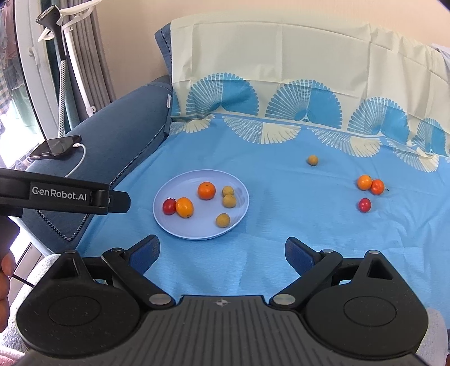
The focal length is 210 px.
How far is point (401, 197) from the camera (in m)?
0.39
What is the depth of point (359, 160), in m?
0.51
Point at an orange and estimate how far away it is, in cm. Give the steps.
Pixel: (183, 206)
Opposite edges: (184, 197), (184, 218)
Size in pixels = 218 - 197 = 21 px
Physical size ~ 4.0 cm
Depth = focal length * physical size / size in pixels = 210 * 4.0 / 21 = 40.0 cm
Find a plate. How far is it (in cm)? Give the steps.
Pixel: (200, 226)
Opposite edges: (153, 204), (248, 204)
Size in pixels = 248 - 153 = 95 px
Physical size ~ 19.3 cm
Depth = focal length * physical size / size in pixels = 210 * 19.3 / 95 = 42.7 cm
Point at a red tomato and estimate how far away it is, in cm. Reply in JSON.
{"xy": [169, 209], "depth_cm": 40.7}
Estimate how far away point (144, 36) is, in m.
0.73
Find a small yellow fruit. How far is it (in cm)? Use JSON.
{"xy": [222, 220], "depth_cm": 37.8}
